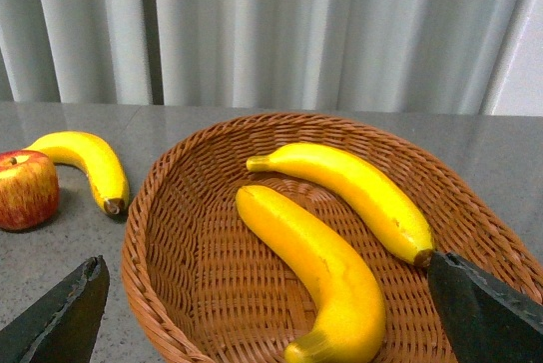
Question: Is the target, the wicker basket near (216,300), left or right of where the fingers are?
Answer: Left.

Question: What is the forward (approach-axis) distance from the jaw tips to the wicker basket, in mm? Roughly is fine.
Answer: 116 millimeters.

Question: How far do I shift left or right to line up with the small apple, in mm? Roughly is fine.
Answer: Left 185 millimeters.

Question: How far to go forward till I'm level with the small apple, in mm? Roughly is fine.
Answer: 212 millimeters.

